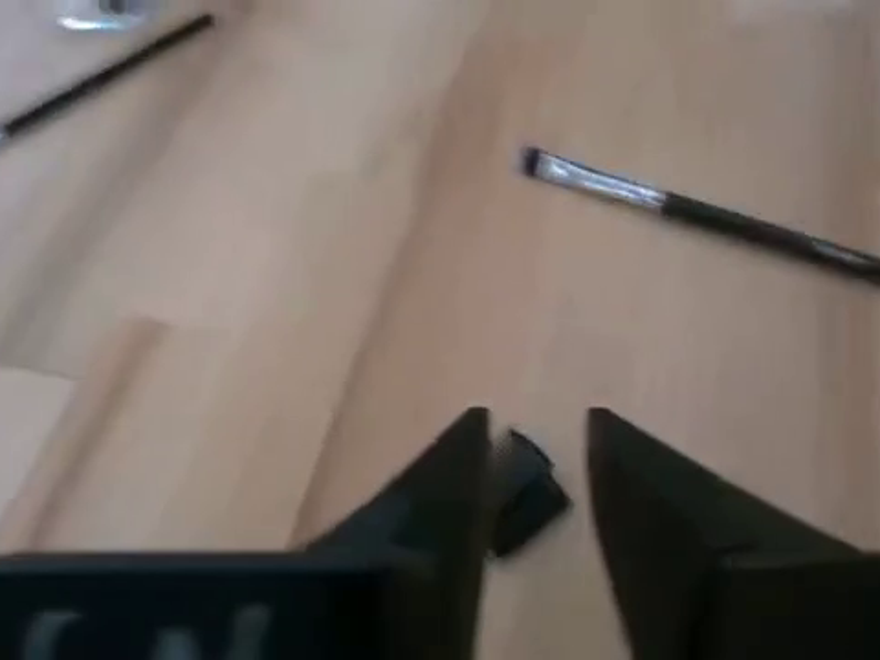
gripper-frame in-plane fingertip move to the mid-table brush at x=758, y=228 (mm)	right: 72, up: 25
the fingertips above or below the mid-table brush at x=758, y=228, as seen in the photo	below
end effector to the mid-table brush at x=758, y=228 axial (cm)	8.3
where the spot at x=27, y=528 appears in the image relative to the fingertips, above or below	below
